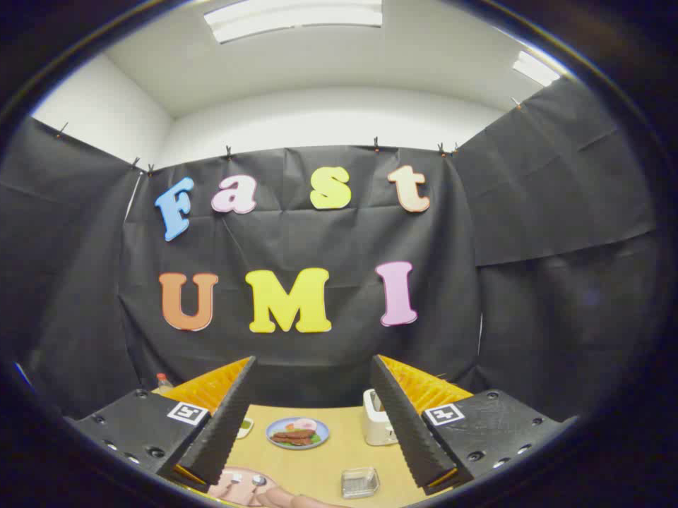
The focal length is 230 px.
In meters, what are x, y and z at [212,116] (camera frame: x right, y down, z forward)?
(-0.958, -1.255, 1.249)

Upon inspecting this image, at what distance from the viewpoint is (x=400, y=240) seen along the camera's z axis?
37.44 inches

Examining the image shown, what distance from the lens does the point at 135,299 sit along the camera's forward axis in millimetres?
768

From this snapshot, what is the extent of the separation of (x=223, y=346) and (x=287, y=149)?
3.629 ft

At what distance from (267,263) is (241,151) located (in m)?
0.837

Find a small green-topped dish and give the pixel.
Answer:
(246, 425)

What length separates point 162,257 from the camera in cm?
86.2

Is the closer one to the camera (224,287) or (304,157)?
(224,287)

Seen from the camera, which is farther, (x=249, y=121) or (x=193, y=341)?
(x=249, y=121)

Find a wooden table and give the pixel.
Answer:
[324,462]

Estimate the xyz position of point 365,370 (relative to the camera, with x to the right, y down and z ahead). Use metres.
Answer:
(0.119, 0.557, 0.829)

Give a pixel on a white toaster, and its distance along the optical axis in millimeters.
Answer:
(378,418), 459 millimeters

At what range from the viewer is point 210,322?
82.7cm

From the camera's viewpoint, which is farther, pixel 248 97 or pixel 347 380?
pixel 248 97

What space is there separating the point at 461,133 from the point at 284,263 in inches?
59.67

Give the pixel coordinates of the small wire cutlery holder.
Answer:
[359, 482]

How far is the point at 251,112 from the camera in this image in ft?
4.054

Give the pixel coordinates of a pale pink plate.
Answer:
(227,491)

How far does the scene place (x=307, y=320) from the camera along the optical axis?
0.864 meters

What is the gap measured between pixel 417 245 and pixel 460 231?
243 mm

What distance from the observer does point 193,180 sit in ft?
3.120

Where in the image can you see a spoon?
[257,482]

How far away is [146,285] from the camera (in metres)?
0.810
